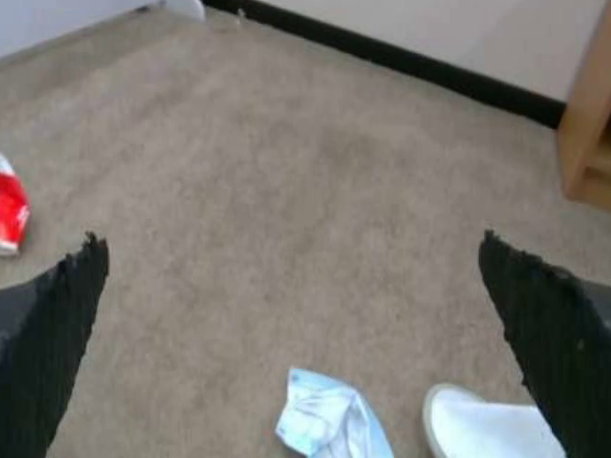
Compute the depth of the pale-blue tissue @ (340,435) in camera coordinates. Measure in cm. Answer in a sentence. -> In this image, the depth of the pale-blue tissue @ (340,435) is roughly 46.8 centimetres.
i need the depth for the surface at (223,232)
Measure in cm. Tell me briefly. -> The surface at (223,232) sits 69.3 centimetres from the camera.
Which of the surface at (94,207) or the surface at (465,379) is the shorter distance from the camera? Answer in a sentence. -> Of the surface at (94,207) and the surface at (465,379), nearest the camera position is the surface at (465,379).
How much farther away does the surface at (437,107) sit than the surface at (121,178) (cm)? Answer in a sentence. -> The range offset of the surface at (437,107) beyond the surface at (121,178) is 46.6 centimetres.
